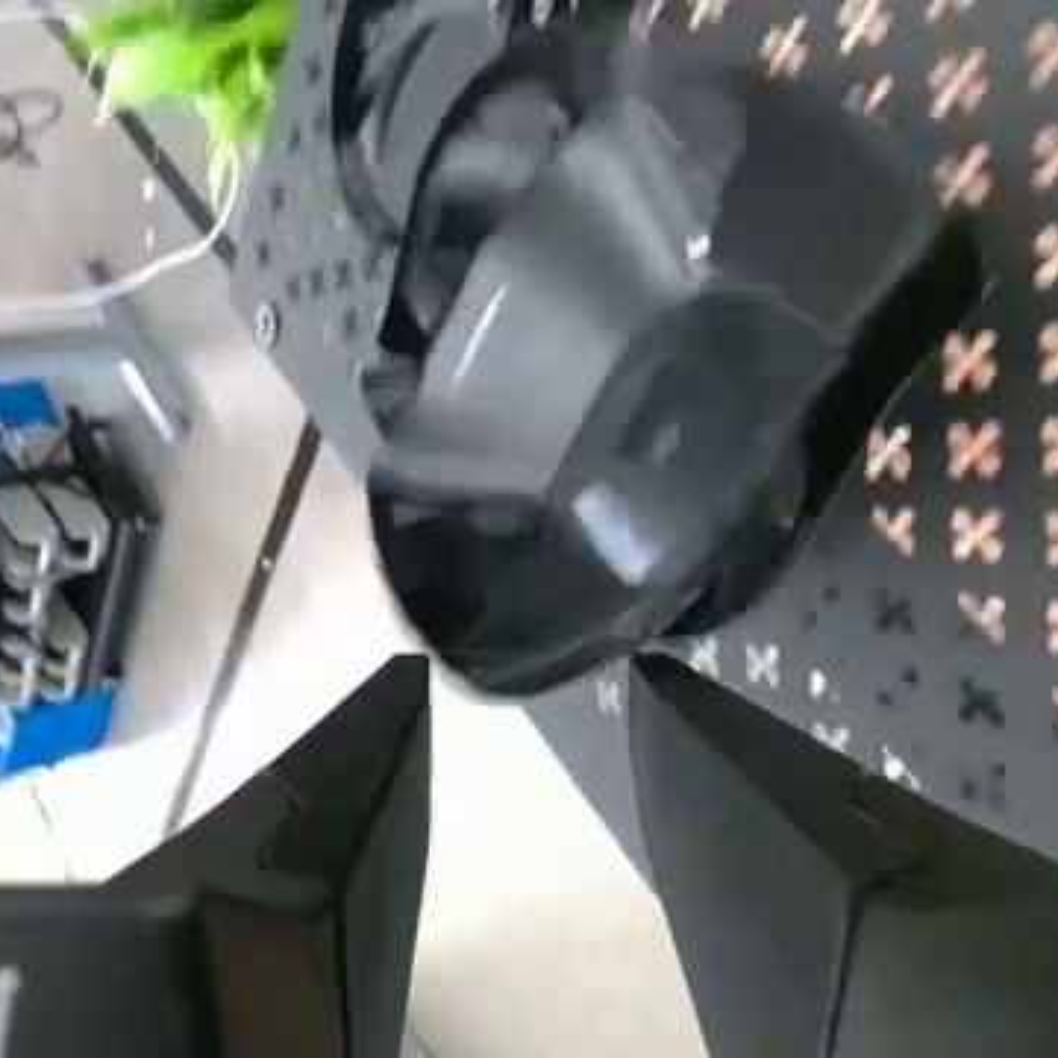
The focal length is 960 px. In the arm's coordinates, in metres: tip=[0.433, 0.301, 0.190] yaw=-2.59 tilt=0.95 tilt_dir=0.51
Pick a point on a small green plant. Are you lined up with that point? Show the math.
Small green plant: pixel (177, 48)
Where the gripper would land, going straight down: (826, 599)
Offset right in the image ≈ -0.203 m
Offset up in the image ≈ 0.099 m
Image right, in the arm's axes = (cos(yaw), sin(yaw)) = (cos(-2.59), sin(-2.59)) = (-0.852, -0.524)
Image up, in the arm's axes = (-sin(yaw), cos(yaw)) = (0.524, -0.852)
Move = offset right · image right + offset up · image up = -0.203 · (-0.852, -0.524) + 0.099 · (0.524, -0.852) = (0.225, 0.022) m
Target = tip + move = (0.433, 0.301) + (0.225, 0.022) = (0.658, 0.323) m
Distance to move = √(0.225² + 0.022²) = 0.226 m
Lined up (within 0.02 m)? 0.226 ≥ 0.02, so no
